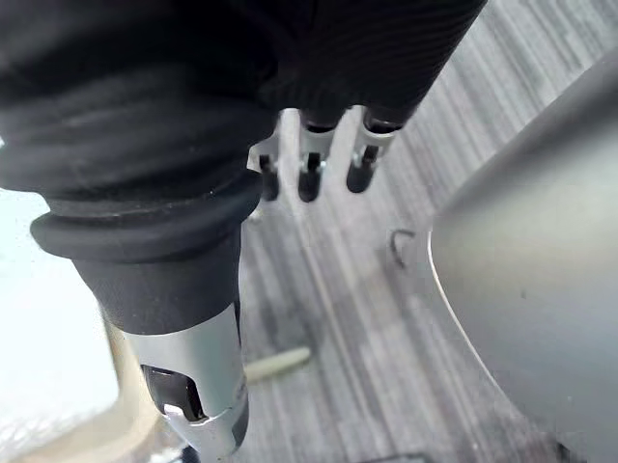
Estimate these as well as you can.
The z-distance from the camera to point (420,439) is 0.540 metres.
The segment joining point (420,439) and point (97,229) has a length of 0.664 metres.
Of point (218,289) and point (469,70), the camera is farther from point (469,70).
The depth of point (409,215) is 0.599 metres.
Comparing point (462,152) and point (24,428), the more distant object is point (462,152).
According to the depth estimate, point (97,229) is 0.050 metres from the camera.
